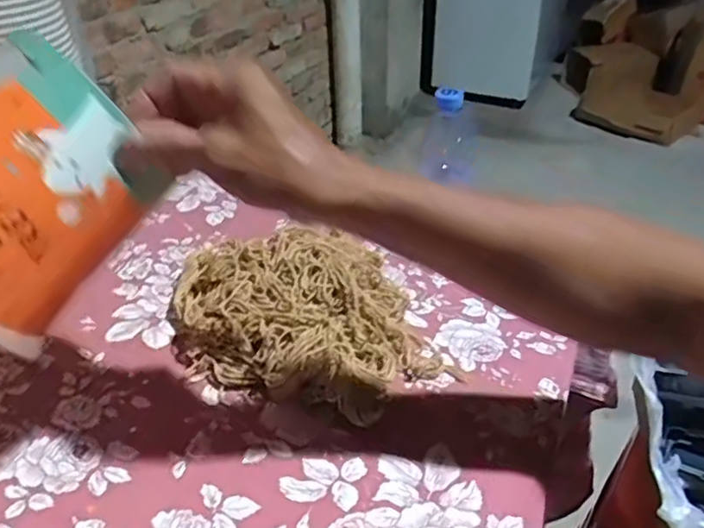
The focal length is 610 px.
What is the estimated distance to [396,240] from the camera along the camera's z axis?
365mm

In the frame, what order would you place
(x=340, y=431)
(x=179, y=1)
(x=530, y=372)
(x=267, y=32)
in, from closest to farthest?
1. (x=340, y=431)
2. (x=530, y=372)
3. (x=179, y=1)
4. (x=267, y=32)

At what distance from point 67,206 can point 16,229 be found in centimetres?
2.7

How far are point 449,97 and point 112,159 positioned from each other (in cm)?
40.8

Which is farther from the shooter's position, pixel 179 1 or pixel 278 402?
pixel 179 1

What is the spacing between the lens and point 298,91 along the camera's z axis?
244.6 centimetres

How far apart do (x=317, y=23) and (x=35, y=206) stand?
7.601ft

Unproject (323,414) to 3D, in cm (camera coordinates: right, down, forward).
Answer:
(-2.2, 12.1, 49.1)

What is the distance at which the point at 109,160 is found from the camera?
0.356 meters

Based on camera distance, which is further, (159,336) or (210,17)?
(210,17)

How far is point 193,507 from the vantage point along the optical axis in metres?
0.433

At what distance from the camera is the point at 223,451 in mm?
473

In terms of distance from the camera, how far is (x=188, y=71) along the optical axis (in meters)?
0.355

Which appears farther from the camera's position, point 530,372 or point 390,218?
point 530,372

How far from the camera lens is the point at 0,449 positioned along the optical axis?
0.479 m

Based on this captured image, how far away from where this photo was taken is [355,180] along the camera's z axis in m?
0.340

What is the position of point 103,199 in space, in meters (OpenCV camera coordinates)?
(-0.143, -0.037, 0.360)

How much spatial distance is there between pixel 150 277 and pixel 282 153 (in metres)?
0.375

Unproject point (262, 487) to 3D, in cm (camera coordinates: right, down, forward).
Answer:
(-6.4, 16.2, 44.4)

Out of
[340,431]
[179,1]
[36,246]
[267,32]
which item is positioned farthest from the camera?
[267,32]

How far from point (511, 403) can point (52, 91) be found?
0.398m

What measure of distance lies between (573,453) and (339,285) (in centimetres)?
63.7

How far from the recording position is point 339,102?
268.0 centimetres
